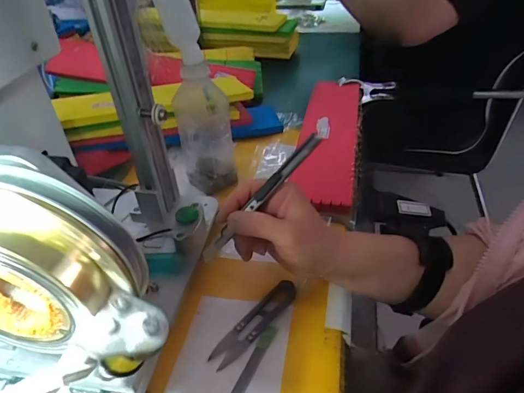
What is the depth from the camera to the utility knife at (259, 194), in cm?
33.3
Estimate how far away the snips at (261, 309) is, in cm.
35.3
